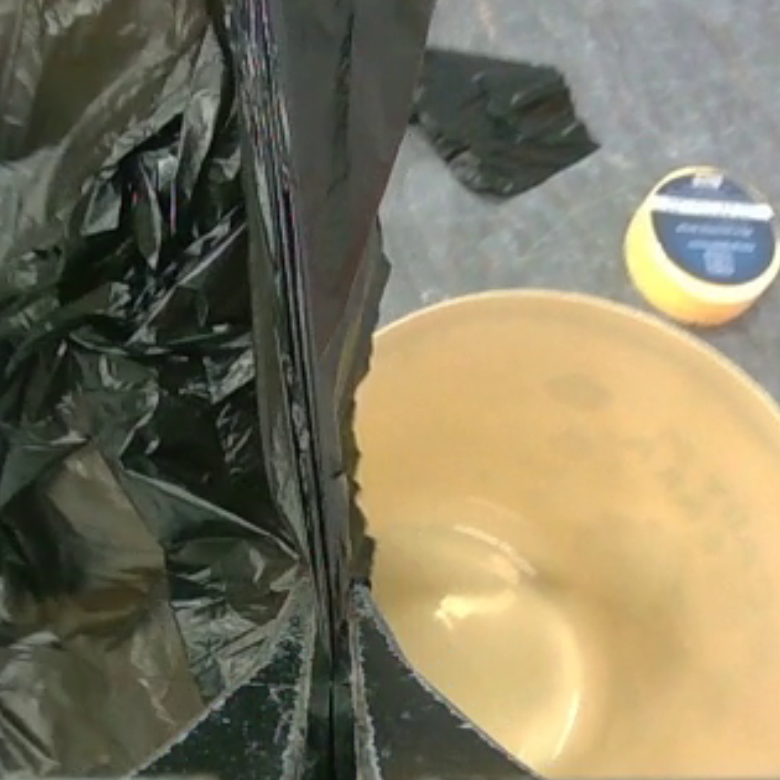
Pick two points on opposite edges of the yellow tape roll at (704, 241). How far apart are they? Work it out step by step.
Physical span: about 10.0 cm
Edge pixels: (642, 208), (764, 289)
Apparent span = sqrt((764 - 642)^2 + (289 - 208)^2) = 146 px
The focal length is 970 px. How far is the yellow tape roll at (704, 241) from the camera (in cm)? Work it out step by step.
Depth = focal length * physical span / apparent span = 970 * 10.0 / 146 = 66.4 cm
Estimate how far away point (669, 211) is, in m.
0.68
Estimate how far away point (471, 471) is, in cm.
54.7
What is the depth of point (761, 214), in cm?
68.7
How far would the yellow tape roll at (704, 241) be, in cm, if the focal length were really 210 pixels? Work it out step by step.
Depth = focal length * physical span / apparent span = 210 * 10.0 / 146 = 14.4 cm
